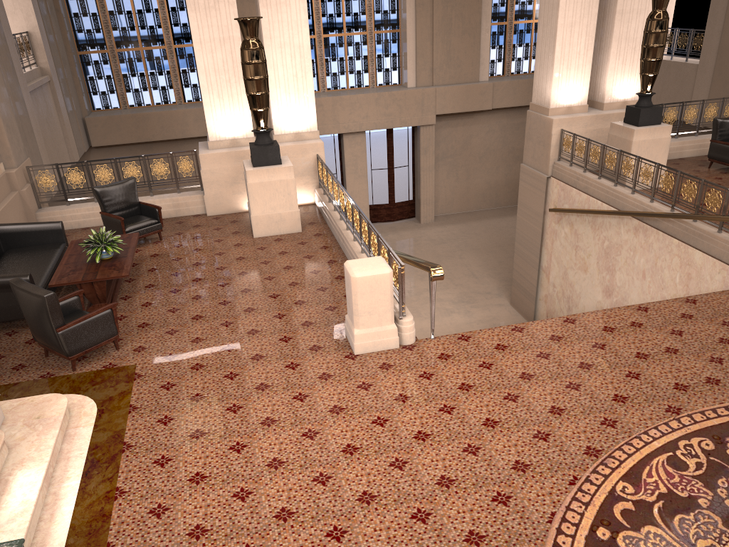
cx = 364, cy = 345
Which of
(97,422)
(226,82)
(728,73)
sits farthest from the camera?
(728,73)

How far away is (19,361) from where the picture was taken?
20.4 feet

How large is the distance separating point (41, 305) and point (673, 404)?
5448 millimetres

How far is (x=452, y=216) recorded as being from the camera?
61.4 feet

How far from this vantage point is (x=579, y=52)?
1046 centimetres

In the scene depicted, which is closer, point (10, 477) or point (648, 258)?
point (10, 477)

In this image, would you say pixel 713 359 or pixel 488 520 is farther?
pixel 713 359

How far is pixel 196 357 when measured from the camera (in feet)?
20.0

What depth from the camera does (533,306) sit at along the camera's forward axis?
12326mm

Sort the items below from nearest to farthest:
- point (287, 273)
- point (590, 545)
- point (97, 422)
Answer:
point (590, 545) → point (97, 422) → point (287, 273)

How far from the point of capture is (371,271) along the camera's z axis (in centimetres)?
567

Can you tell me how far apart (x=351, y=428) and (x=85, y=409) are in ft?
7.69

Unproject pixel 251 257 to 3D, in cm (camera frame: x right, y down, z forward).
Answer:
(-150, -117, 836)

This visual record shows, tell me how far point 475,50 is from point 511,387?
45.6 ft

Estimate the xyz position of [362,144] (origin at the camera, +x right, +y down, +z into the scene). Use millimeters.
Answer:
(-48, -5422, 16902)

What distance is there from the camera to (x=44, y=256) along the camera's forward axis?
758 cm

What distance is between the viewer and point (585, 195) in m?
10.1

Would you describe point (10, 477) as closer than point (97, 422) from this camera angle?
Yes

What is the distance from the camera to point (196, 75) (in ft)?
52.2

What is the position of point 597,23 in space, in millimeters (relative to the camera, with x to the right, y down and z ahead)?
(4024, -5549, 10824)

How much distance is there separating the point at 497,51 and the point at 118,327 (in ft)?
49.2

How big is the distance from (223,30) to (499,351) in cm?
655

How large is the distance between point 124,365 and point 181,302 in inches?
55.0
